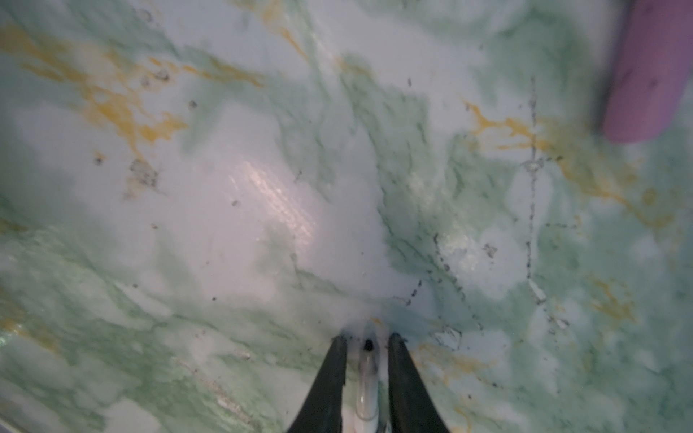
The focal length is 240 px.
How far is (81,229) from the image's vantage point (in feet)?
0.286

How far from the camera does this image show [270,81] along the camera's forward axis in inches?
2.77

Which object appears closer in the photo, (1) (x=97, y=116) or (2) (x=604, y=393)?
(1) (x=97, y=116)

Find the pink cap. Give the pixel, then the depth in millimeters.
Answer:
(652, 74), 56 millimeters

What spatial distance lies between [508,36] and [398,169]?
4.3 cm

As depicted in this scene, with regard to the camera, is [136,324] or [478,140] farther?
[136,324]

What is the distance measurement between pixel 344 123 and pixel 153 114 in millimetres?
59

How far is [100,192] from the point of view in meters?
0.083

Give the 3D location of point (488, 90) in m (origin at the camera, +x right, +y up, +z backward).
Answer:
(0.034, 0.032, -0.068)

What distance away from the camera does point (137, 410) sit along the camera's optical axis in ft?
0.374

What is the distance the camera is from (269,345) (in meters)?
0.099

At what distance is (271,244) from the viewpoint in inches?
3.37

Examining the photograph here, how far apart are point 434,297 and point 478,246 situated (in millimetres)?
23

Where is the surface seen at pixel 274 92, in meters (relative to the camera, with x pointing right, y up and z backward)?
(-0.027, 0.033, -0.071)

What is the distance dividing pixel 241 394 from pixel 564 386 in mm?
137

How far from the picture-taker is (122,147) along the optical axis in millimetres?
78

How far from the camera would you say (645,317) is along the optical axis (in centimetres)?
8.8
